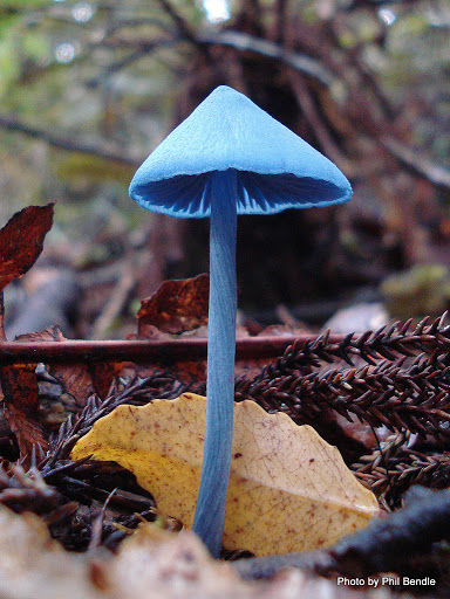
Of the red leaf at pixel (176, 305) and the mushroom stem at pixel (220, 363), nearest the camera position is the mushroom stem.
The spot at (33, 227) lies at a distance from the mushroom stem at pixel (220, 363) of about 3.5 cm.
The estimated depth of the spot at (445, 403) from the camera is 10.2 cm.
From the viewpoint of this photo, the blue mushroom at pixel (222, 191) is 10.3 cm away.
